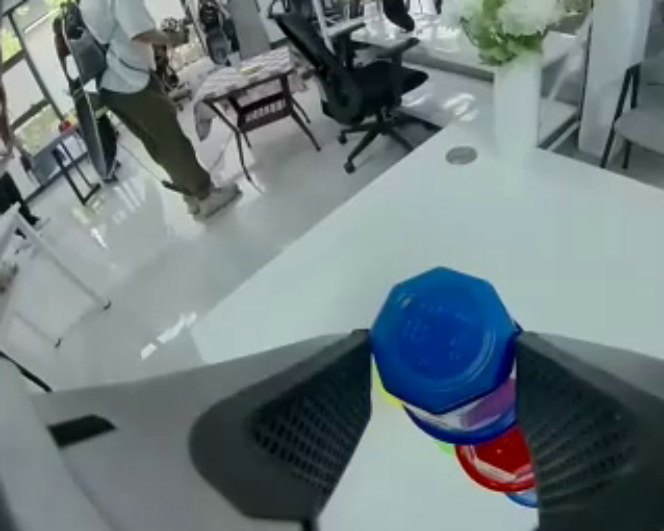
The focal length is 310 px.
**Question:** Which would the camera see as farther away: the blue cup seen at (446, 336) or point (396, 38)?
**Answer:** point (396, 38)

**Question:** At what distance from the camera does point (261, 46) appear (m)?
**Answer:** 4.291

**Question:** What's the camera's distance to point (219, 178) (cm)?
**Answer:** 237.6

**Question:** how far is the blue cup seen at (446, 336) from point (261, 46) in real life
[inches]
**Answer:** 215.2

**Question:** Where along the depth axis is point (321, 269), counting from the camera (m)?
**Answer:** 0.447

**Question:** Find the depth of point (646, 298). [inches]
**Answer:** 9.3

